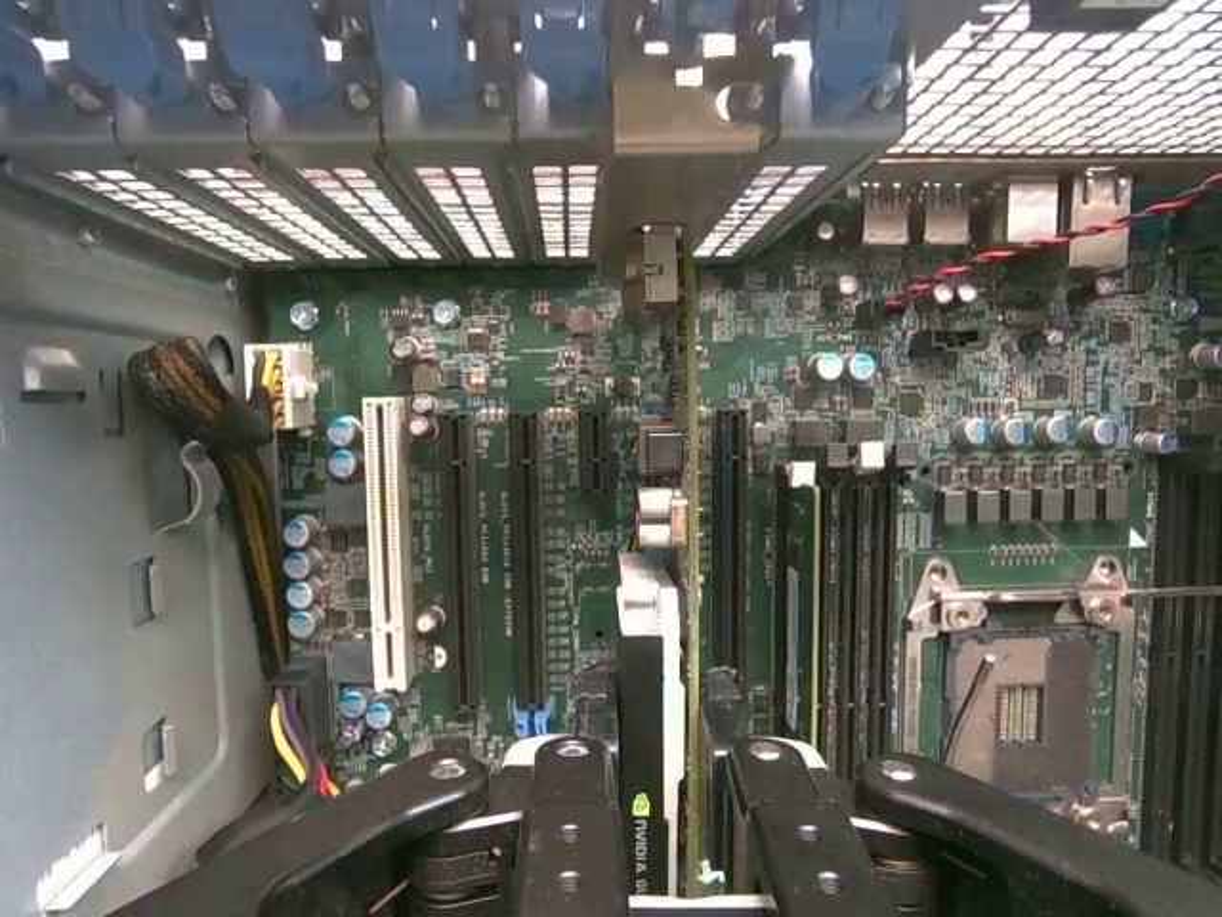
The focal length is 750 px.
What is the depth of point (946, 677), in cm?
23.8
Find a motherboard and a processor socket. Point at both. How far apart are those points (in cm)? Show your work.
Motherboard: at (518, 344), depth ~ 22.6 cm
Processor socket: at (1012, 698), depth ~ 24.0 cm
Offset across the image ~ 19.3 cm
Depth offset = 24.0 - 22.6 = 1.4 cm
Straight-line distance = sqrt(offset across the image**2 + depth offset**2) = sqrt(19.3**2 + 1.4**2) = 19.4 cm
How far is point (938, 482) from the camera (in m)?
0.23
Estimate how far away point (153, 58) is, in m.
0.10
